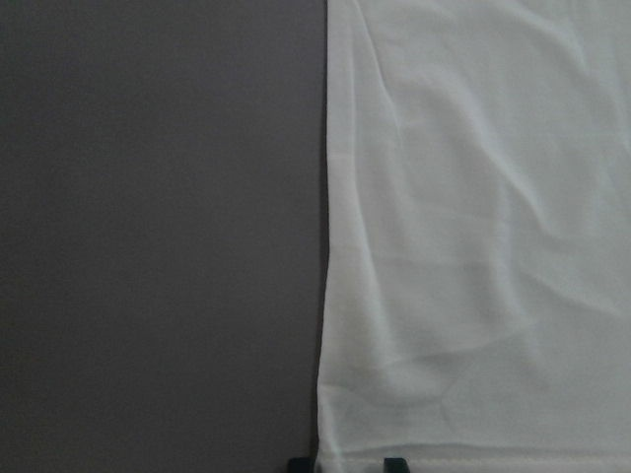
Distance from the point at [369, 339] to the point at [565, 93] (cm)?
12.1

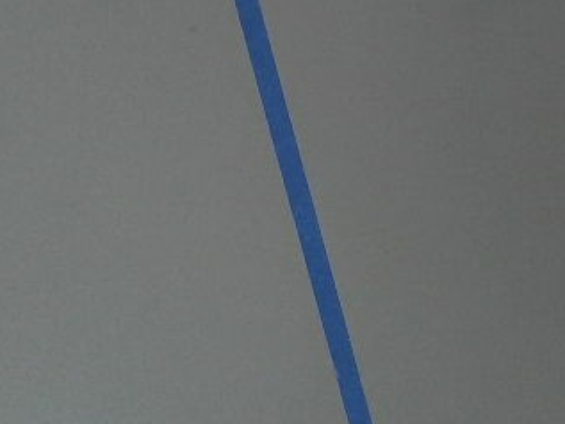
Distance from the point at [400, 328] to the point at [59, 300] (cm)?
15.0

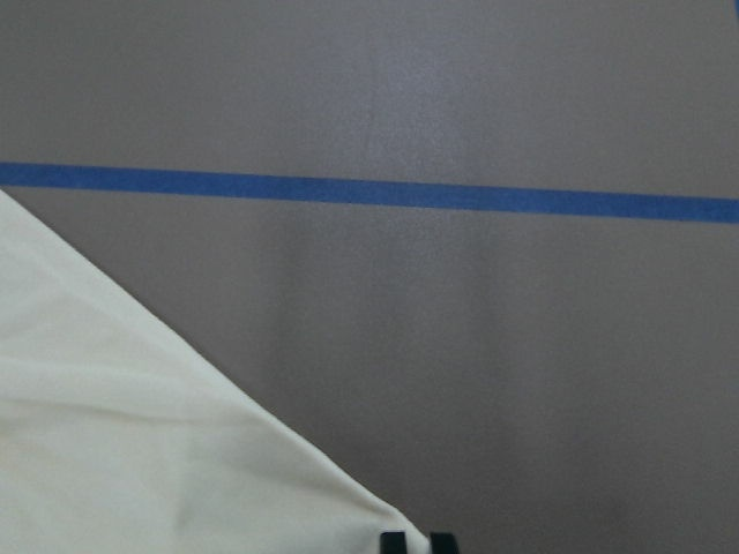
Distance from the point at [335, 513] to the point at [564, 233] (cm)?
12.3

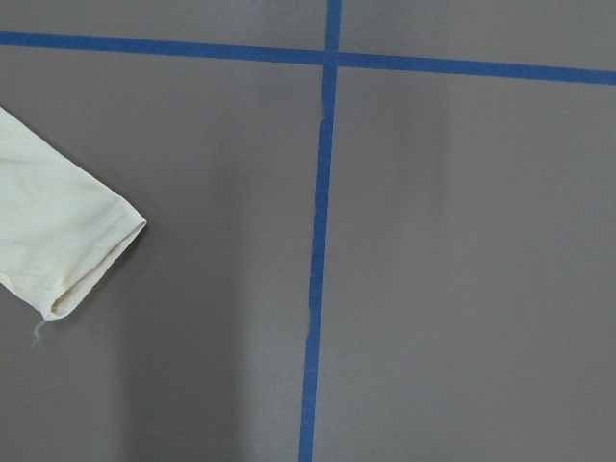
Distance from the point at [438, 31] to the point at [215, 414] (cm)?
32.3

